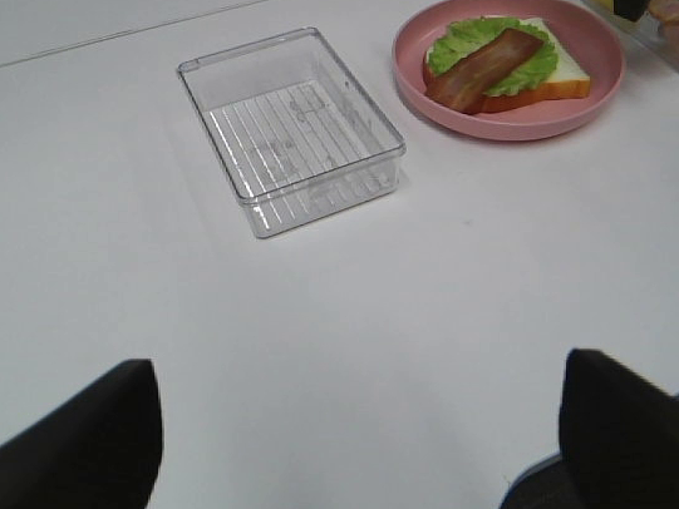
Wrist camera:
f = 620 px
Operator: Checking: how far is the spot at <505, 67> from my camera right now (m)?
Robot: 0.536 m
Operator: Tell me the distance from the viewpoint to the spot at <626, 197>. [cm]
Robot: 47.6 cm
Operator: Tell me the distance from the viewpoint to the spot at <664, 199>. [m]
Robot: 0.471 m
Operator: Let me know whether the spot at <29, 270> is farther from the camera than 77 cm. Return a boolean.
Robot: false
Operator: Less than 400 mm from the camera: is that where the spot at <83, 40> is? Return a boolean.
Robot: false
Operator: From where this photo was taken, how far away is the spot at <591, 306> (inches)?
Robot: 16.3 in
